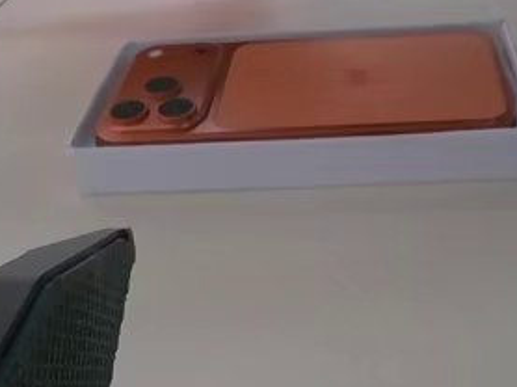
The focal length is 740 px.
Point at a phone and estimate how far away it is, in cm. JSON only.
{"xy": [408, 82], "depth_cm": 29.0}
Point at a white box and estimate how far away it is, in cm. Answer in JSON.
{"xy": [503, 153], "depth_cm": 26.7}
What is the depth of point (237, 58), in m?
0.317
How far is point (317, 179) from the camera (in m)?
0.280
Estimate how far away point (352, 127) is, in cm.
26.8
